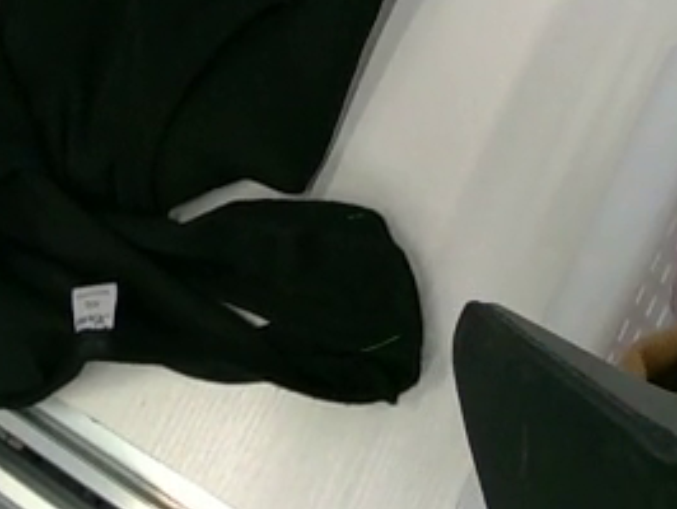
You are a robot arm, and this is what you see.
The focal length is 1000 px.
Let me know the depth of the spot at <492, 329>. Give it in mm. 142 millimetres
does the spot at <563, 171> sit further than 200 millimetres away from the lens yes
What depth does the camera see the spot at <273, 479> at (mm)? 398 millimetres
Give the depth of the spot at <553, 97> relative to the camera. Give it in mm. 393 millimetres
